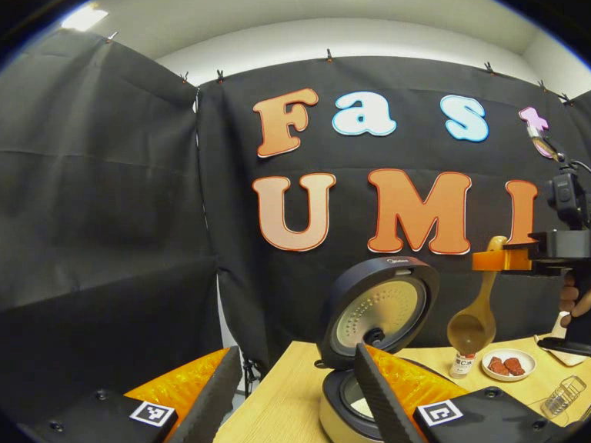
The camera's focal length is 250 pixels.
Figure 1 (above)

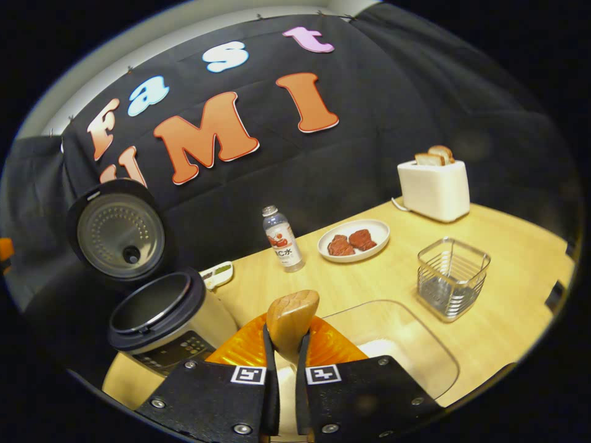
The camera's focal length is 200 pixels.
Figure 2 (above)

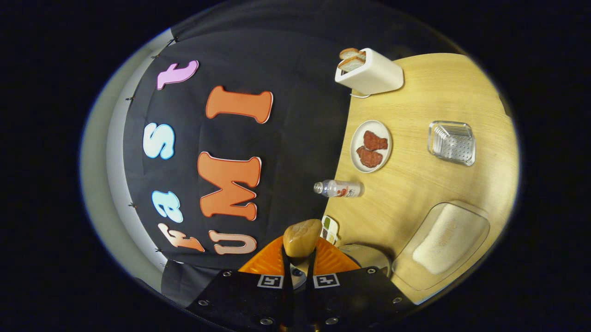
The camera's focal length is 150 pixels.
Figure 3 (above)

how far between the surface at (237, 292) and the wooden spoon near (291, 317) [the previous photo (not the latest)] approx. 0.46 meters
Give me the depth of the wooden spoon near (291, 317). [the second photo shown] approx. 0.09 meters
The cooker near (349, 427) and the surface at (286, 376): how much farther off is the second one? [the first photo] approx. 0.34 meters
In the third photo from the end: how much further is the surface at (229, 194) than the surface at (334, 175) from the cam approx. 0.14 meters
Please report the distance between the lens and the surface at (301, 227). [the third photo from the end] approx. 0.85 meters
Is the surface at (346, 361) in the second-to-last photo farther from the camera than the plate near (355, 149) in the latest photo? no
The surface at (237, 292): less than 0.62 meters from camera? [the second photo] yes
